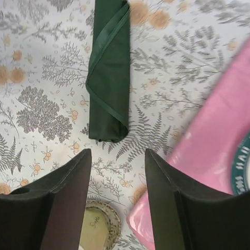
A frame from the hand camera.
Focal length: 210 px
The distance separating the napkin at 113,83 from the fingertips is 20 cm.
